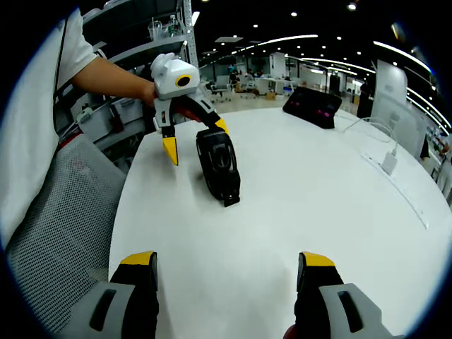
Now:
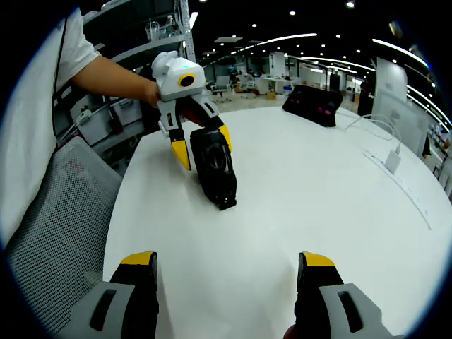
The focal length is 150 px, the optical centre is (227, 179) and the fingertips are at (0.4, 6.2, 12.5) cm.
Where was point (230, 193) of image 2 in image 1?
[234, 191]
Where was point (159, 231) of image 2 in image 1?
[165, 228]
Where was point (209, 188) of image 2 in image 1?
[215, 186]
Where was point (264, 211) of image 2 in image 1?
[265, 209]
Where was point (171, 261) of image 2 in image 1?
[173, 261]
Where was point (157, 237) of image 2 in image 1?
[163, 234]
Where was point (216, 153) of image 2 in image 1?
[222, 153]
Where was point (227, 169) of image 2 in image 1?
[232, 168]
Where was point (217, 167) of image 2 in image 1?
[223, 166]
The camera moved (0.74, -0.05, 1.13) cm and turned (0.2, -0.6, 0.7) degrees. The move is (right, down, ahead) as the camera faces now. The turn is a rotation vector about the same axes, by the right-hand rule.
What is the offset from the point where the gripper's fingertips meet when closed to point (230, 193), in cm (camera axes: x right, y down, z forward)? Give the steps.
In image 1: (234, 191)
Lens distortion: small
Corrected for the turn = (234, 191) rotated by (-0.2, 0.6, -0.7) degrees = (236, 191)
Parallax in x = 236 - 230 = 6 px, too small to triangulate
Depth by eye ≈ 19.2 cm
Right of the camera = (x - centre x) * depth / focal length = (230 - 227) * 19.2 / 150 = 0.4 cm
Down from the camera = (y - centre y) * depth / focal length = (193 - 179) * 19.2 / 150 = 1.8 cm
Offset = (right, down, depth) - fingertips = (0.4, 1.8, 19.2) - (0.4, 6.2, 12.5) = (0.0, -4.4, 6.7) cm
Between the fingers? no
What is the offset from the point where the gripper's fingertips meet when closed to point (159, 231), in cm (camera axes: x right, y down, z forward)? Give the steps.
In image 1: (165, 228)
Lens distortion: too large to triangulate
Depth by eye ≈ 17.8 cm
Right of the camera ≈ -9.1 cm
Down from the camera ≈ 7.0 cm
Offset = (right, down, depth) - fingertips = (-9.1, 7.0, 17.8) - (0.4, 6.2, 12.5) = (-9.5, 0.8, 5.3) cm
Between the fingers? no
